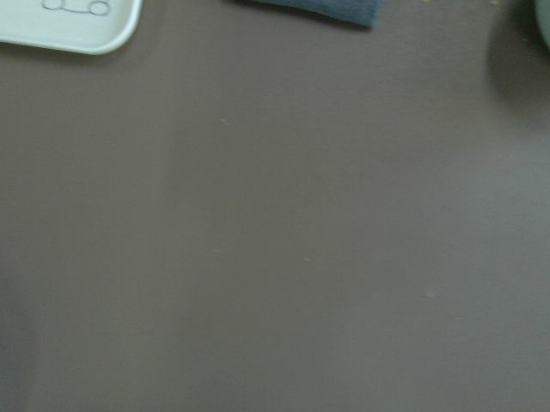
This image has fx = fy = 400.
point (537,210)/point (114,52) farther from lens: Point (114,52)
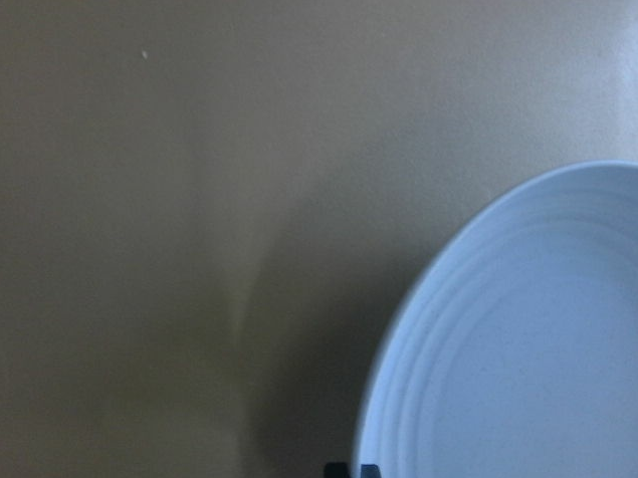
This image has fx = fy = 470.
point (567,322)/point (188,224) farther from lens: Point (567,322)
